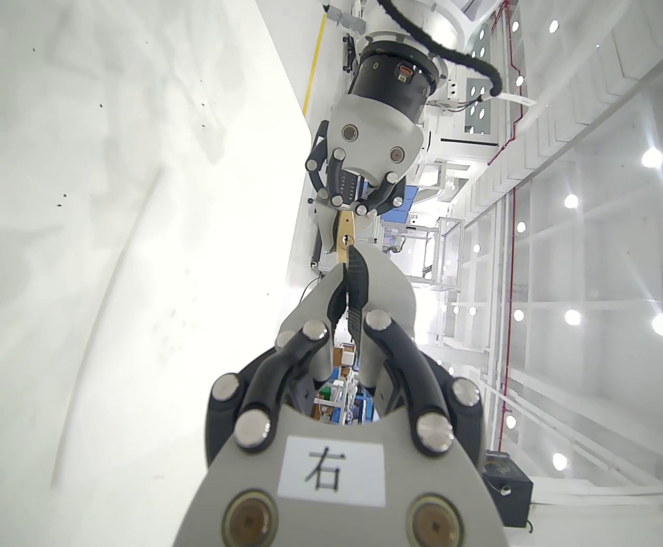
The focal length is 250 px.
From the viewpoint of this photo, pixel [312, 299] is 10 cm away.
From the viewpoint of this photo, pixel [470, 131] is 603 cm away.
From the look of it, pixel [517, 492] is 240 cm from the camera.
Ranking pixel [586, 259] and pixel [171, 361] by depth, the farther comes out as pixel [586, 259].
Between pixel [216, 376] and pixel [504, 428], the lens is nearest to pixel [216, 376].
